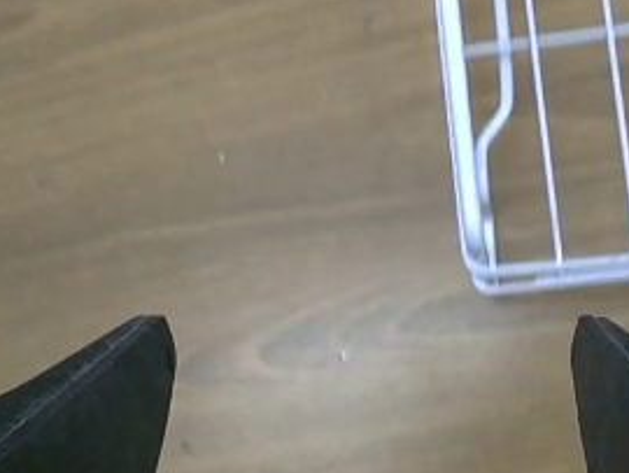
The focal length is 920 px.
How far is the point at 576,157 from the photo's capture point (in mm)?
348

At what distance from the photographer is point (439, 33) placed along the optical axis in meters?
0.367

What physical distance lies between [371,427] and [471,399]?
4.0 centimetres

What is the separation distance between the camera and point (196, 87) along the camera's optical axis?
0.387m

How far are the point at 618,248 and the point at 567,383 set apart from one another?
0.181 ft

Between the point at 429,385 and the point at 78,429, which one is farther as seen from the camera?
the point at 429,385

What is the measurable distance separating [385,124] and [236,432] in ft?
0.444

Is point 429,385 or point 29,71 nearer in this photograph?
point 429,385

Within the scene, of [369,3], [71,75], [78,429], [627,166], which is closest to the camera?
[78,429]

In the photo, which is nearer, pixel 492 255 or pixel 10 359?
pixel 492 255

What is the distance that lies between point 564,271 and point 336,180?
0.319 feet

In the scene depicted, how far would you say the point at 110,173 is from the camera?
0.390 metres

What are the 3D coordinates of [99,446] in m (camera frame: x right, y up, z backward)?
(-0.027, -0.027, -0.121)

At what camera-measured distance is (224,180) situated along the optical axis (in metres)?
0.379

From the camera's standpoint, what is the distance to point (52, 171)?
0.396 meters

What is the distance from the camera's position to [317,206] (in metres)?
0.369

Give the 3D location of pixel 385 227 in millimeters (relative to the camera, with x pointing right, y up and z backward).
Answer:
(29, 4, -361)

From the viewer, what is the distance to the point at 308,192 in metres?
0.370

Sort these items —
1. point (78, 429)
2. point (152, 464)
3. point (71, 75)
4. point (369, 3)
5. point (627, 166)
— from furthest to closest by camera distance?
point (71, 75) → point (369, 3) → point (627, 166) → point (152, 464) → point (78, 429)

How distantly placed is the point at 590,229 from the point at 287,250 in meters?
0.120

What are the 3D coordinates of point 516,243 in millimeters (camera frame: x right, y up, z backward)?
(78, -3, -349)

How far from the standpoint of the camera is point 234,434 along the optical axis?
0.364 meters

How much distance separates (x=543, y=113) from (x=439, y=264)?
72 mm
